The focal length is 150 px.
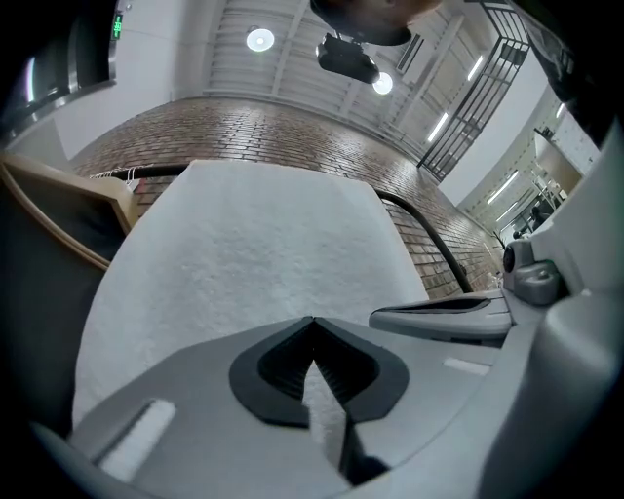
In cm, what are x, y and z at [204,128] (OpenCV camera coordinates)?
(-83.5, -92.5, 78.7)

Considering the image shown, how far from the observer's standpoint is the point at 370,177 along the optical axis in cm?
108.4

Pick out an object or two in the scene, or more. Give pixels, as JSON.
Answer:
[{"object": "cloth", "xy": [254, 254]}]

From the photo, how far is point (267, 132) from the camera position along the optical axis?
3.313ft

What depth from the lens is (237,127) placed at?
929mm

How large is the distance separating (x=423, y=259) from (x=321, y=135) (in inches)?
62.50

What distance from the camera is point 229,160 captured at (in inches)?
24.14

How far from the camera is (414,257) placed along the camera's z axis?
647 millimetres

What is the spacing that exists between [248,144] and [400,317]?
1.080m

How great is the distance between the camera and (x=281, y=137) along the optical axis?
0.994m

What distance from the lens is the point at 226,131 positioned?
831 mm

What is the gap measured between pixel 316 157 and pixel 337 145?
2.133 feet

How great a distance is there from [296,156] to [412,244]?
34.24 inches

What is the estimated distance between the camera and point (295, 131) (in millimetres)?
1245

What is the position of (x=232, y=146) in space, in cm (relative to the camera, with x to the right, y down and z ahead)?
(-47.5, -60.1, 70.6)
